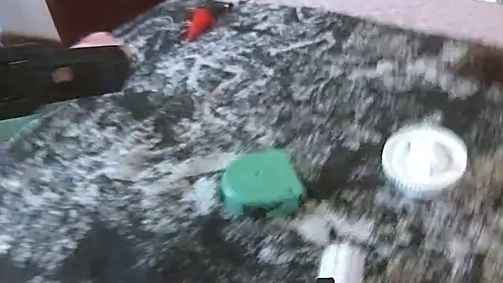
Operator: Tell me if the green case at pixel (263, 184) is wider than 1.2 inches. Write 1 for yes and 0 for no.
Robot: 1
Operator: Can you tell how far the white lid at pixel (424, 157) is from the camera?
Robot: It's 12.6 inches away.
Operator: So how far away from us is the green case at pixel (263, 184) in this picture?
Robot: It's about 12.7 inches away.
